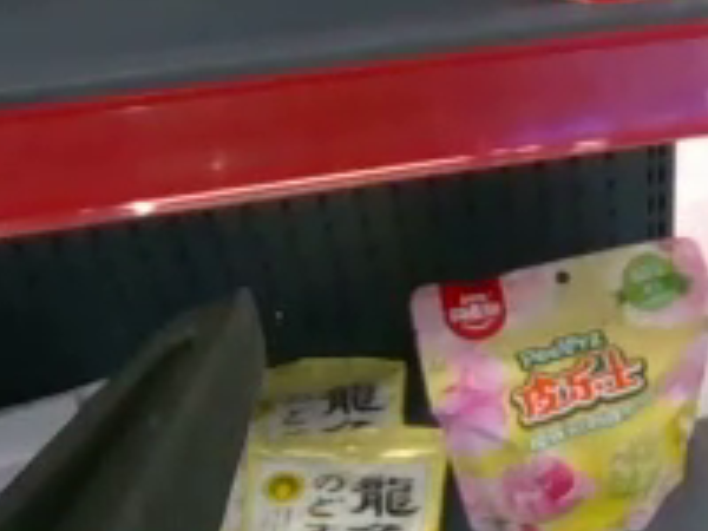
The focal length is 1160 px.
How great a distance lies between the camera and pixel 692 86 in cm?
40.7

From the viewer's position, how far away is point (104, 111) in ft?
1.349

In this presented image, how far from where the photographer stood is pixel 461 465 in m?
0.708

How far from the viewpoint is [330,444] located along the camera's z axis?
0.814 meters

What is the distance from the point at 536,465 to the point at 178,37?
0.366m

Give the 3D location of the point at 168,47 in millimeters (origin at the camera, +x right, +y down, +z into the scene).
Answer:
(-58, -72, 425)

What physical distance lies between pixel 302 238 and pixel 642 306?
0.274 meters

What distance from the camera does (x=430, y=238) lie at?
2.767 ft

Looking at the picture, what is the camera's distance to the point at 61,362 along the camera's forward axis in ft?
2.939

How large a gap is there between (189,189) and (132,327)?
0.476 meters

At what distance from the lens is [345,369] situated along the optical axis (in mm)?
881

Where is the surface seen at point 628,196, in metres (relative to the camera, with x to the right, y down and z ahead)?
(0.198, -0.050, 0.829)

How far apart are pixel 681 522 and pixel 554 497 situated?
0.332 feet

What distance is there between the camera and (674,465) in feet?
2.420

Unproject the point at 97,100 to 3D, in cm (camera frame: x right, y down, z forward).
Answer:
(-7.9, -5.2, 41.3)

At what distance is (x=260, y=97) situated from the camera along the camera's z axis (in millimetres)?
409

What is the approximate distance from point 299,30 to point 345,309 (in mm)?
470

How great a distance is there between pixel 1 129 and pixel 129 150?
1.51 inches
